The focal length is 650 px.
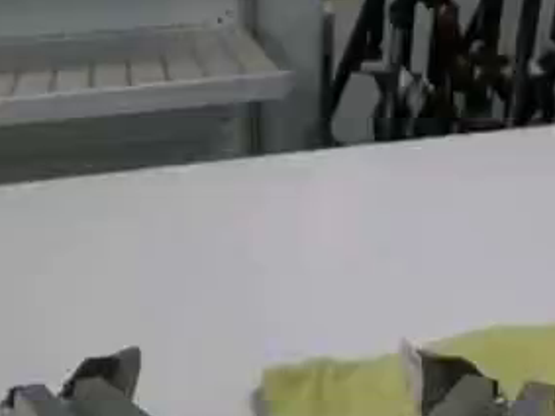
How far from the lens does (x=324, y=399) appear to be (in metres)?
0.29

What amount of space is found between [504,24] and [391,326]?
1.06 metres

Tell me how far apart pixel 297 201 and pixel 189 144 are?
2.996 feet

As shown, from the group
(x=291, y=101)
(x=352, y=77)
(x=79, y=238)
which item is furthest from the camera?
(x=352, y=77)

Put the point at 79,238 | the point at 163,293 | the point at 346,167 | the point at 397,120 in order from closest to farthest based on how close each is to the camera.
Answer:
the point at 163,293 < the point at 79,238 < the point at 346,167 < the point at 397,120

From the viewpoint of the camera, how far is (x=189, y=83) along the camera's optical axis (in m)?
0.93

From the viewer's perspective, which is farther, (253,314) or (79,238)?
(79,238)

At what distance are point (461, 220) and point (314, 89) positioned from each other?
507 mm

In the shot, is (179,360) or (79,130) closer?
(179,360)

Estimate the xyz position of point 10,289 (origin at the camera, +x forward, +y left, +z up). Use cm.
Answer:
(36.4, 15.4, -4.7)

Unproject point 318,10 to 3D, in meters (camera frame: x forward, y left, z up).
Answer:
(0.860, -0.053, 0.261)

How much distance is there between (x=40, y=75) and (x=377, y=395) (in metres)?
0.86

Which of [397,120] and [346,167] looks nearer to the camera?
[346,167]

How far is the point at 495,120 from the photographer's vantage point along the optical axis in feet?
3.98

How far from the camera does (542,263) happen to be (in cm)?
39.0

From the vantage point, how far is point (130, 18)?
4.088 ft

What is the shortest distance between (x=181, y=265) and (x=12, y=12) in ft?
3.27

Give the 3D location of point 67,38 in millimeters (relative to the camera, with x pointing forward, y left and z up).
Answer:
(1186, 394, 318)

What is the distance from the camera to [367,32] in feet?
4.05

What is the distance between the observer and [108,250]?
405 millimetres

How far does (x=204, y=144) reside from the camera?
1.35 m

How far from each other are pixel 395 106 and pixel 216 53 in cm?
33.5

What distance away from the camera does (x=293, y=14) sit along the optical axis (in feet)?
3.17
